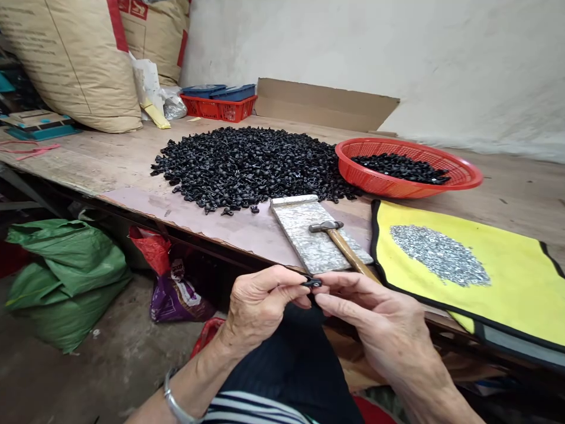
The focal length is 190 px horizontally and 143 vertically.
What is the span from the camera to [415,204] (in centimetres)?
55.3

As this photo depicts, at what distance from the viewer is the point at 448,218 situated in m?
0.51

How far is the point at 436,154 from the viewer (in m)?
0.61

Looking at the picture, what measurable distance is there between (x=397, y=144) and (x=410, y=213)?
1.009 ft

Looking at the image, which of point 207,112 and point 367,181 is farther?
point 207,112

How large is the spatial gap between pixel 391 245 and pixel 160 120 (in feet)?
3.14

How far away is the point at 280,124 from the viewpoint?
886 mm

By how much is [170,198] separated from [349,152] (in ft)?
1.75

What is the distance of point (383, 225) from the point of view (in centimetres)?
44.3

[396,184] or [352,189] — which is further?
[352,189]

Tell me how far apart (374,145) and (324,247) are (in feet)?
1.59

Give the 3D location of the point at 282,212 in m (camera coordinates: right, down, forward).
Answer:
(-0.003, 0.000, 0.400)

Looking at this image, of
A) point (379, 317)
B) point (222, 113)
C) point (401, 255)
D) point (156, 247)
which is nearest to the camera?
point (379, 317)

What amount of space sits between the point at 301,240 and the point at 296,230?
0.096ft

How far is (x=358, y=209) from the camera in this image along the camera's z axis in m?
0.48

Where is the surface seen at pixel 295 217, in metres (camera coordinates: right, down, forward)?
(0.024, 0.014, 0.398)

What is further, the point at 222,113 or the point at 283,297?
the point at 222,113

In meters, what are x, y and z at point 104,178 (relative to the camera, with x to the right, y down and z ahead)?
(-0.460, -0.118, 0.395)

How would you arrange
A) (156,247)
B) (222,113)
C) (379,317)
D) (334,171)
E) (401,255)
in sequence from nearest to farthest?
1. (379,317)
2. (401,255)
3. (156,247)
4. (334,171)
5. (222,113)

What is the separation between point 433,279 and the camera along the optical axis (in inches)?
14.00

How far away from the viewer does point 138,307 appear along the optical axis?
753mm

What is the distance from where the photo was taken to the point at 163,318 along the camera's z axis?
647 millimetres

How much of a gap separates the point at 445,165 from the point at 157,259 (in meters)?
0.83
